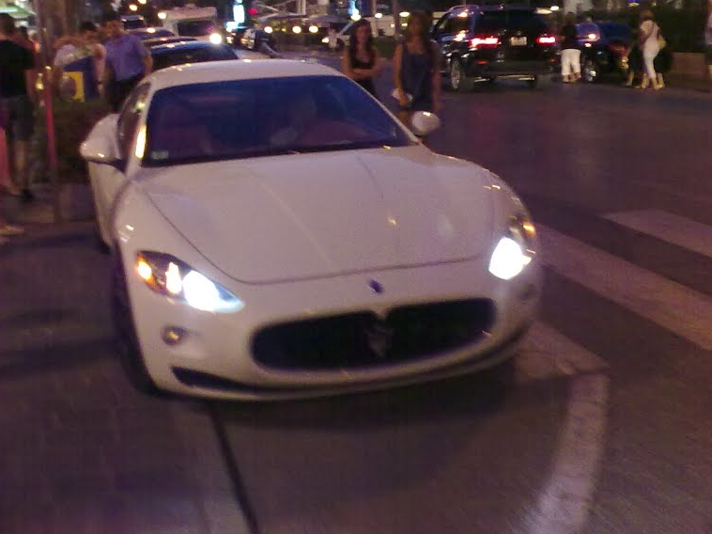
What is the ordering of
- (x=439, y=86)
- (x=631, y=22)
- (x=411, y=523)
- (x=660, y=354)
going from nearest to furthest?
1. (x=411, y=523)
2. (x=660, y=354)
3. (x=439, y=86)
4. (x=631, y=22)

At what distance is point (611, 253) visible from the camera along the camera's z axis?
8021mm

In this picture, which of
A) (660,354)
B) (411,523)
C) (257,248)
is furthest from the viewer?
(660,354)

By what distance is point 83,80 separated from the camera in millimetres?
14442

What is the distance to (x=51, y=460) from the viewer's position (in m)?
4.63

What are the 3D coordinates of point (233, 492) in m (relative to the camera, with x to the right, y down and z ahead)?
(-0.48, 0.88, 4.28)

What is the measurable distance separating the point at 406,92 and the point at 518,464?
669 cm

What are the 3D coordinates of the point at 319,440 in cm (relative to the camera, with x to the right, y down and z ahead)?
(-16, 75, 474)

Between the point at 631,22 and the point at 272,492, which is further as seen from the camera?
the point at 631,22

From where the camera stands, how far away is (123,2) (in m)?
78.7

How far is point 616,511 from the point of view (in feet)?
13.0

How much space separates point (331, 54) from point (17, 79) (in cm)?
3570

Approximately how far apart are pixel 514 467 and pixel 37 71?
848cm

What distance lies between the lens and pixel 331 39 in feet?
157

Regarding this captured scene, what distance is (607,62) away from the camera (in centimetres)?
2664

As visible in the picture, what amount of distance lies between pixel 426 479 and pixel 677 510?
94 centimetres

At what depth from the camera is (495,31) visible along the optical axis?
81.2 feet

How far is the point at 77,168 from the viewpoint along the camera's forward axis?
11.6 metres

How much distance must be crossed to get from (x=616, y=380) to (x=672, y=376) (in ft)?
0.91

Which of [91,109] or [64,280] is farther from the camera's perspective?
[91,109]

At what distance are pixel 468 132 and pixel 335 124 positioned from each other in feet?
32.6

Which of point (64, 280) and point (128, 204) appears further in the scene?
point (64, 280)

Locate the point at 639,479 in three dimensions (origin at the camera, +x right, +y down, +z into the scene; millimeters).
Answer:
(1085, 811, 4237)
